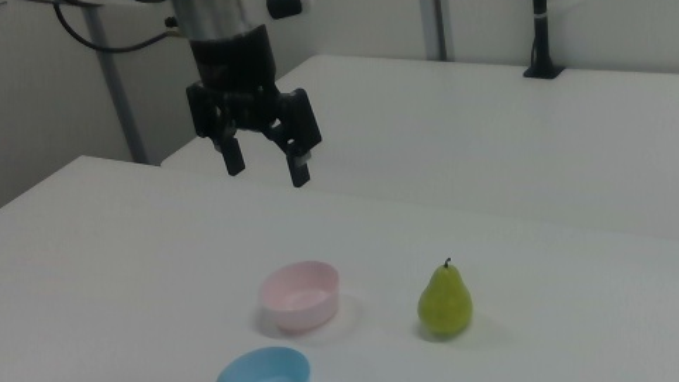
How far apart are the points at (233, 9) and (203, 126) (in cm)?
16.7
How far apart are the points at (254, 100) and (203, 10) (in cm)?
10.6
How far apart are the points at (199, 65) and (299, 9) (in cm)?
11.4
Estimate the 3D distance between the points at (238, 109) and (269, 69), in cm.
5.7
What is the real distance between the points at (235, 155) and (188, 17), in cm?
18.5
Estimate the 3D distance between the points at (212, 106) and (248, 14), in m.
0.15
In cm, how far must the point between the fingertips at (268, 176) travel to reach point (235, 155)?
4.7
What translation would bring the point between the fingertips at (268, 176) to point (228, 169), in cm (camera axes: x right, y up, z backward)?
-4.5, 0.9, -1.1
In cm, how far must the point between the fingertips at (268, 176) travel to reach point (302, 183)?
5.0
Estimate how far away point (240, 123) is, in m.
0.88
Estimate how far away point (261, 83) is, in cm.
83.9
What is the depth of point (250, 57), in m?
0.82
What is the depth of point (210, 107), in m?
0.92
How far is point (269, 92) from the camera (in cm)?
84.9
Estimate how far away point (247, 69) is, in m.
0.82
